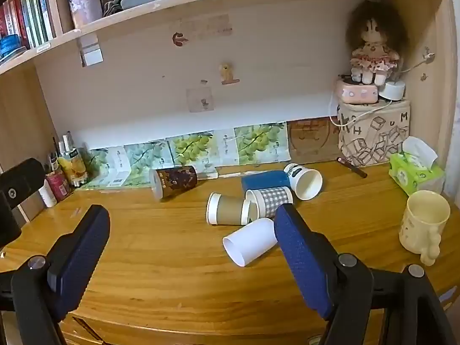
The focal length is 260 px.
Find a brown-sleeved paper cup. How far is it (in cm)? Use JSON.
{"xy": [168, 182], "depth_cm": 64.4}
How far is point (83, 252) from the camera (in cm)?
8.5
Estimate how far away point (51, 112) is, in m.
0.84
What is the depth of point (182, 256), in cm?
46.9
